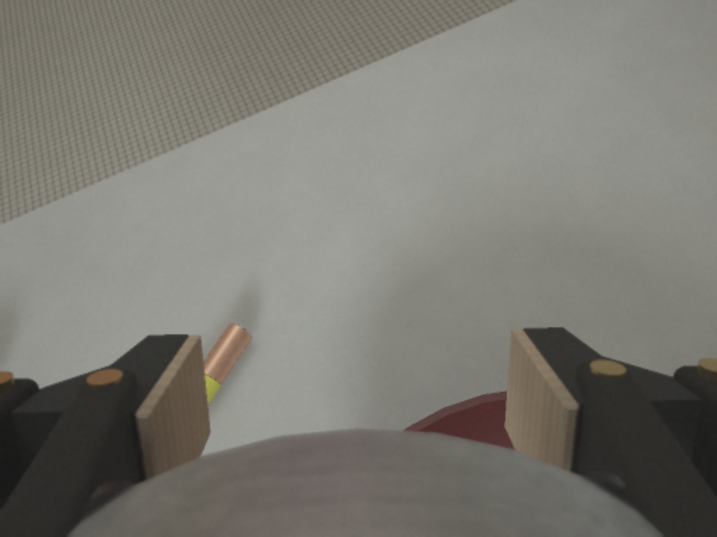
In this image, the spot at pixel (x=149, y=148) is behind the spot at pixel (x=642, y=94) by roughly 1.304 m.
Of the spot at pixel (x=444, y=207) and the spot at pixel (x=681, y=334), the camera is closer to the spot at pixel (x=681, y=334).
Of the spot at pixel (x=300, y=253) and the spot at pixel (x=108, y=104), the camera is farther from the spot at pixel (x=108, y=104).
From the viewpoint of this photo, the spot at pixel (x=354, y=344) is 0.287 m away.
From the viewpoint of this photo, the battery @ (x=224, y=357) is 0.282 m away.
The battery @ (x=224, y=357) and the spot at pixel (x=681, y=334) sit about 0.216 m from each other.
